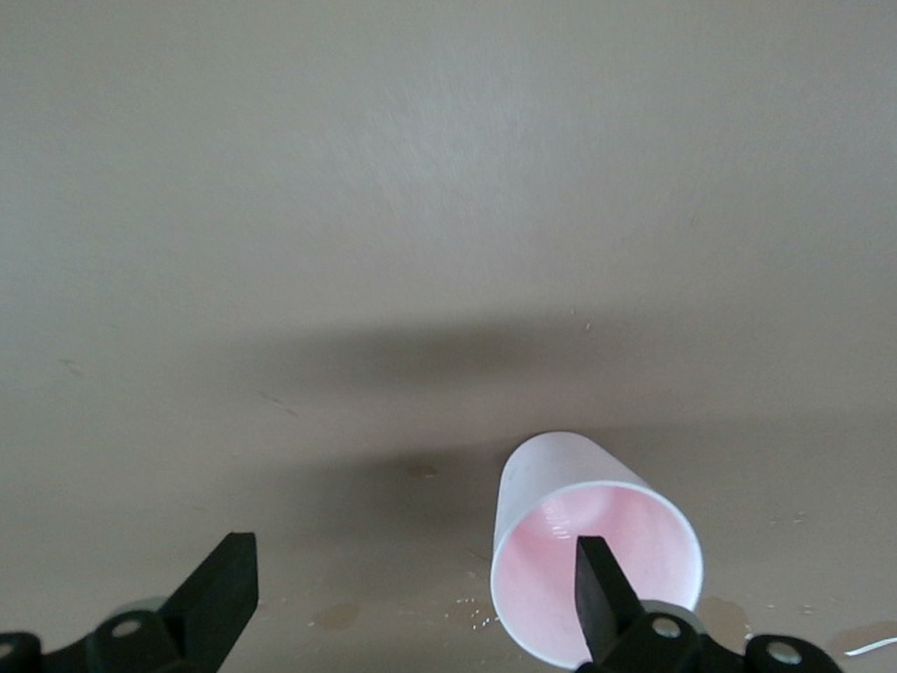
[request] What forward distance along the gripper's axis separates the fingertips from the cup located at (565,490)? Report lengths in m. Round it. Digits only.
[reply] 0.03
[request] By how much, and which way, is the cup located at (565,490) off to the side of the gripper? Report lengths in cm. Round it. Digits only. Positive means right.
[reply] 5
